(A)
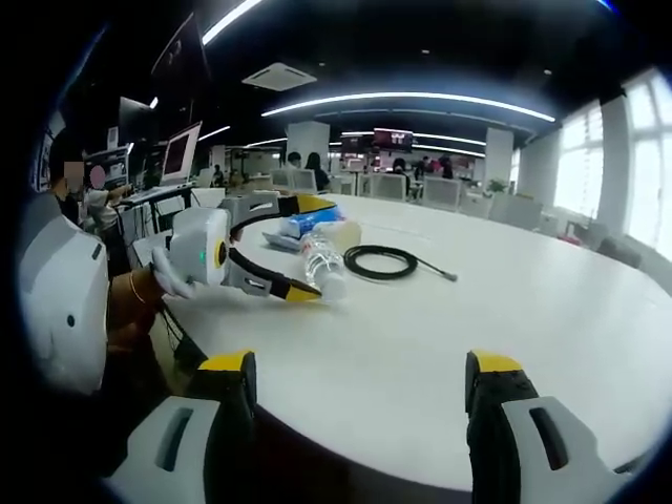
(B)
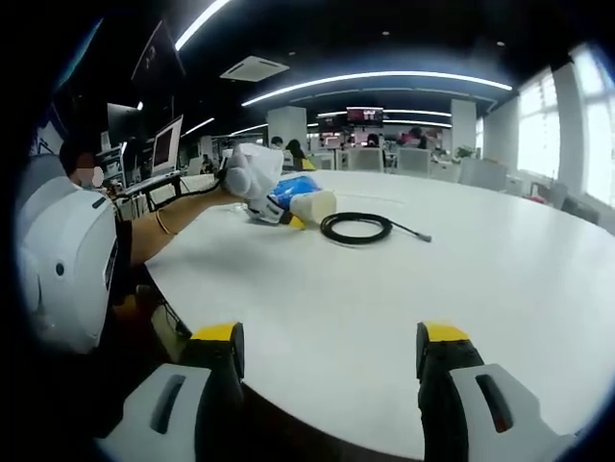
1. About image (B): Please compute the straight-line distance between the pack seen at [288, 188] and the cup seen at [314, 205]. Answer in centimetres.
12.9 centimeters
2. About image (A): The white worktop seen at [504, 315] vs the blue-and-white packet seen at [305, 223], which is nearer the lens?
the white worktop
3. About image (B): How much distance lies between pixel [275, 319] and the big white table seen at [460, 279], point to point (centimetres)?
24.1 centimeters
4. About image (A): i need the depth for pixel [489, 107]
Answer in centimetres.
348.5 centimeters
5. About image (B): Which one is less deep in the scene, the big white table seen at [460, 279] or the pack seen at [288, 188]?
the big white table
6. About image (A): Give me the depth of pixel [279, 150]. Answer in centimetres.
499.9 centimeters
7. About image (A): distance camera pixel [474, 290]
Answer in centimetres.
33.8 centimeters
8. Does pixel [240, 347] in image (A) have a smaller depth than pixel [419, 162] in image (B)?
yes
